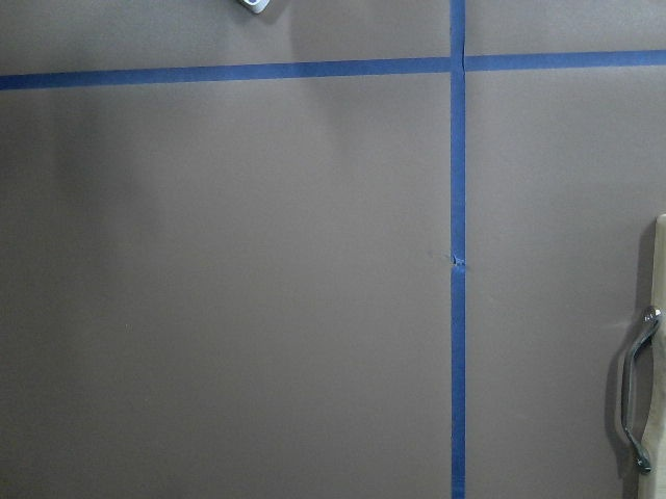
Camera distance of the point at [41, 22] (cm)? -> 33.4 centimeters
what depth is the point at [465, 184] at
(in cm) -> 33.3 centimeters
How far away from the viewer does the point at [202, 167] sit (cm)? -> 33.9 centimeters
I'd like the distance from the camera to the point at [262, 368]. (in cm) -> 35.2 centimeters
I want to know how far the point at [14, 315] is from the camera. (in cm) -> 35.5 centimeters
